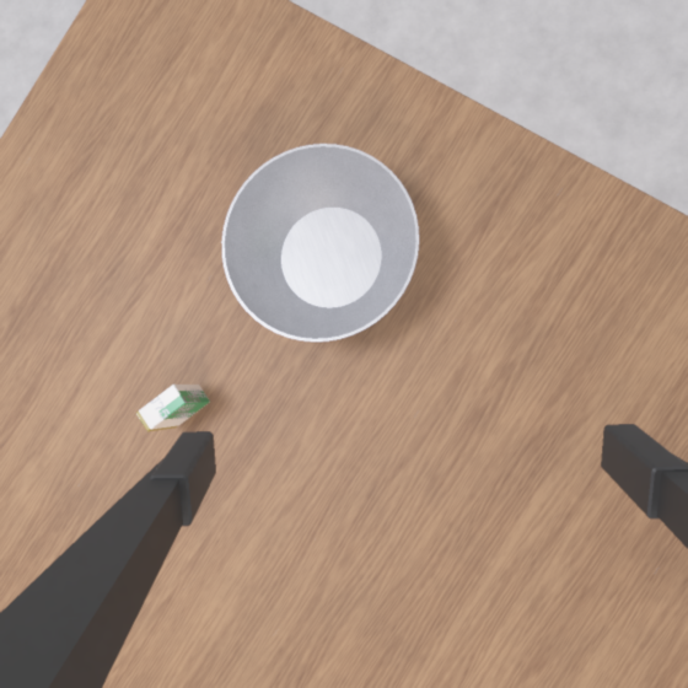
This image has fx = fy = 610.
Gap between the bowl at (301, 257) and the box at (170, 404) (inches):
3.4 inches
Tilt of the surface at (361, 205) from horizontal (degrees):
52 degrees
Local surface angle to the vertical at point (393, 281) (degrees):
31 degrees
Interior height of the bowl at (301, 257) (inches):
2.3 inches
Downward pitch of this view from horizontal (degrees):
80 degrees
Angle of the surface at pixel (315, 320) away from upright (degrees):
34 degrees
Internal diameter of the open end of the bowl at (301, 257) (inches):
6.1 inches
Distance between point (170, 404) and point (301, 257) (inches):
6.7 inches
